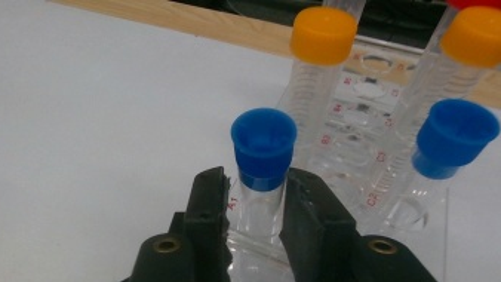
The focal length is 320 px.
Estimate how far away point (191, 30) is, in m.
0.379
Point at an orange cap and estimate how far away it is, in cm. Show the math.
Location: (325, 25)
Edges: (294, 28), (351, 43)
Span in pixels = √((351 - 294)² + (43 - 28)²) = 59 px
True span ≈ 1.9 cm
Distance = focal length × true span / span in pixels = 320 × 1.9 / 59 = 10.3 cm
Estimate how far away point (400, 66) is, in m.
0.173
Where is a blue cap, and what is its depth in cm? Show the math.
Location: (264, 128)
Edges: (234, 149), (292, 149)
Span in pixels = 292 - 234 = 58 px
True span ≈ 1.2 cm
Distance = focal length × true span / span in pixels = 320 × 1.2 / 58 = 6.6 cm
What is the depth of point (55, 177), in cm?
22.0
